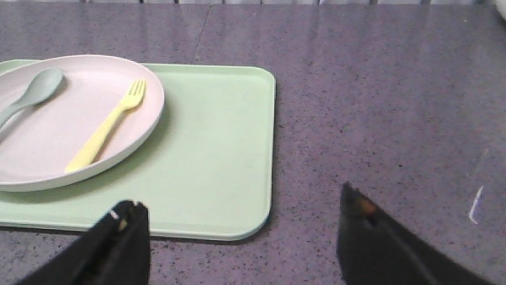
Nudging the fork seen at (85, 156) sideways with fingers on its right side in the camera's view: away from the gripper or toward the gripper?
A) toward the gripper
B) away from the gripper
B
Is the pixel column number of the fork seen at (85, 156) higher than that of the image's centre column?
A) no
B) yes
A
